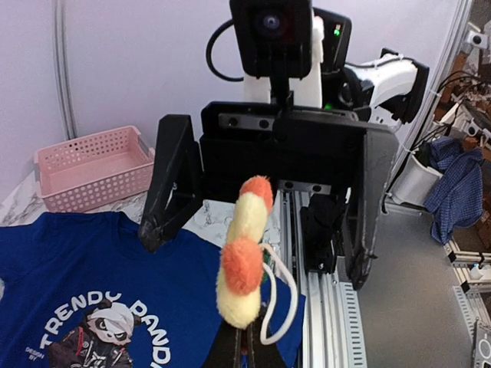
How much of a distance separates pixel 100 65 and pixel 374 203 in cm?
75.5

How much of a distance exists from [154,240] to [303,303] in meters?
0.42

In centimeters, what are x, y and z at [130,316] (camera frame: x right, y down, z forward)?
(-18.6, 22.5, 36.4)

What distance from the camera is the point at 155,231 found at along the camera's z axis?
120 mm

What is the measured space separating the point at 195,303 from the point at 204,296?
0.79 inches

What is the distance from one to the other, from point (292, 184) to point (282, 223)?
0.47m

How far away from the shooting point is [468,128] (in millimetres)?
594

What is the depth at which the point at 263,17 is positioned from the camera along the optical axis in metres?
0.10

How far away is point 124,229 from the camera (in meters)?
0.50

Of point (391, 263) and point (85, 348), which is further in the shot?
point (391, 263)

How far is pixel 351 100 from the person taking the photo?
0.763ft

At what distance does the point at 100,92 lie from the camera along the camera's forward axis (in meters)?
0.66

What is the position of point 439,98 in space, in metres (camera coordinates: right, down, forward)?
(0.516, -0.214, 0.531)

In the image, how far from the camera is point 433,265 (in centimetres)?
56.9

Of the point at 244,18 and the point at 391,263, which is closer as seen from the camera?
the point at 244,18

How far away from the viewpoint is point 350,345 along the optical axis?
1.277ft

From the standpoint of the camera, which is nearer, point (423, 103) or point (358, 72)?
point (358, 72)
